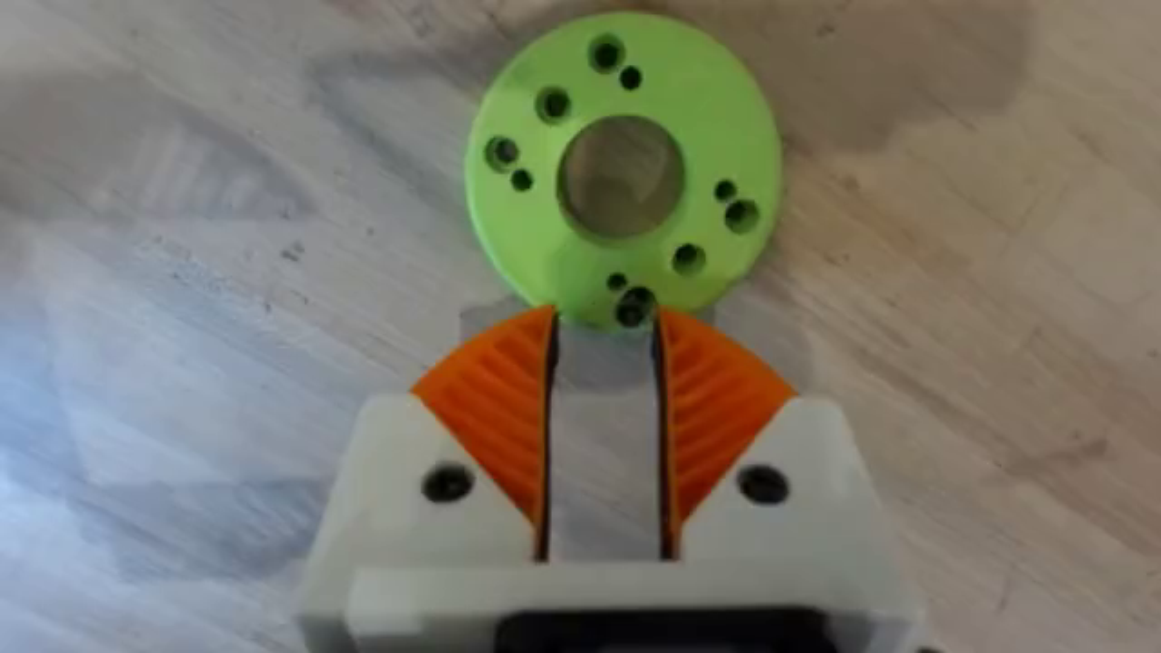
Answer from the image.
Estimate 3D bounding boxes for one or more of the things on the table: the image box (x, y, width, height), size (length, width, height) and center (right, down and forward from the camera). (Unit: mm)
- green plastic ring: [466, 13, 316, 317], [87, 85, 20], [12, -45, 197] mm

